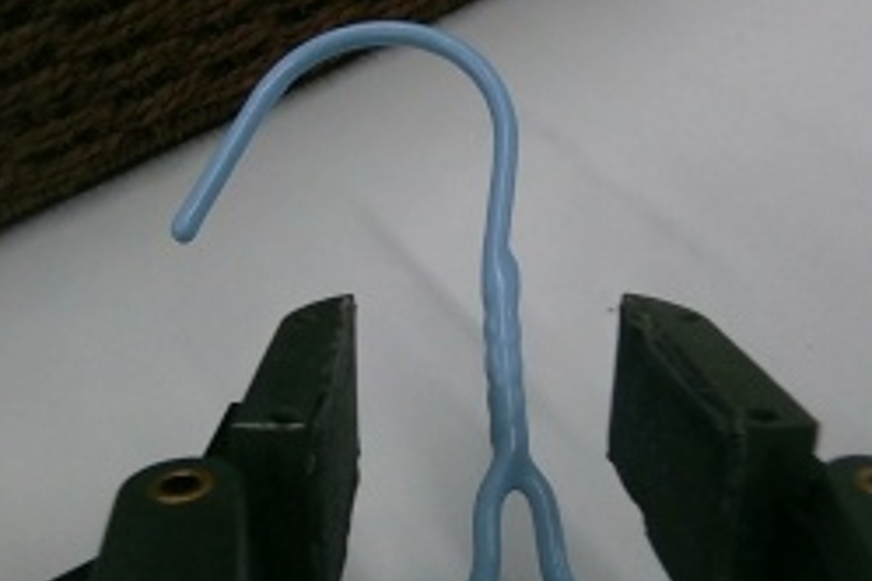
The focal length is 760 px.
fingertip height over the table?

around 49 millimetres

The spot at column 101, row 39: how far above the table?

around 43 millimetres

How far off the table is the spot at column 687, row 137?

around 0 millimetres

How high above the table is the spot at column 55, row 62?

around 43 millimetres

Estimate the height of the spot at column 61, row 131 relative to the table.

around 26 millimetres

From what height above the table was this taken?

around 144 millimetres

